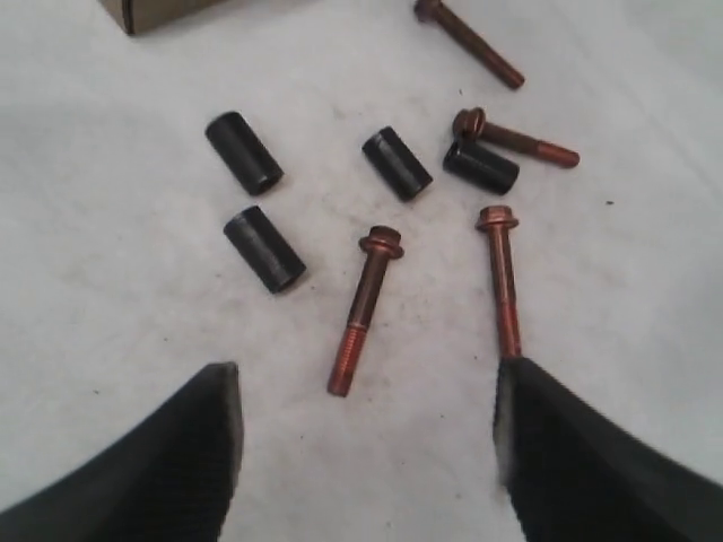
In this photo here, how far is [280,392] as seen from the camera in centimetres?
21.7

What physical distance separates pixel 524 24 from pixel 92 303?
0.287 m

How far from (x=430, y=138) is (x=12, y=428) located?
21.5cm

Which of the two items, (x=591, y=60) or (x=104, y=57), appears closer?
(x=104, y=57)

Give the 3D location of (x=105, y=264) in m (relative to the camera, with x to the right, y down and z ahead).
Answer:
(-0.097, 0.007, 0.212)

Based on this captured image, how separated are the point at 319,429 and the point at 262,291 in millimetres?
59

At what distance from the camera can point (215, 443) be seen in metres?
0.100

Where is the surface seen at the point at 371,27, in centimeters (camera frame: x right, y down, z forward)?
(0.5, -11.8, 30.1)

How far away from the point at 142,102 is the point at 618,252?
0.817ft

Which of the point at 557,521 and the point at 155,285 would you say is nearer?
the point at 557,521

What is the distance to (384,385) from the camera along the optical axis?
0.764ft

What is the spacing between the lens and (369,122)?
278mm

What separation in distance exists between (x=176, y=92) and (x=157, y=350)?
11.4 cm

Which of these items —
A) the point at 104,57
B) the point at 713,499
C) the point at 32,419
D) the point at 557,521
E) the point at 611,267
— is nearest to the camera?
the point at 713,499

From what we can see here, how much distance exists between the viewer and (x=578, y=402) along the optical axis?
96 mm

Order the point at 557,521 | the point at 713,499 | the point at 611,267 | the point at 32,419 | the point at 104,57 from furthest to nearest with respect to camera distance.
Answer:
the point at 611,267 > the point at 104,57 > the point at 32,419 > the point at 557,521 > the point at 713,499

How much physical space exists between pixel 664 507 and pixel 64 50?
259mm

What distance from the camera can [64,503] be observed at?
0.070 metres

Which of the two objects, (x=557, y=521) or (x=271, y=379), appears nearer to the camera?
(x=557, y=521)

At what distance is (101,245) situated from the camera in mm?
213

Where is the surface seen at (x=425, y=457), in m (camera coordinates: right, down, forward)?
(0.026, 0.086, 0.228)

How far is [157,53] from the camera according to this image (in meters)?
0.251

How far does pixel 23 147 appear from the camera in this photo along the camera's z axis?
0.216 meters
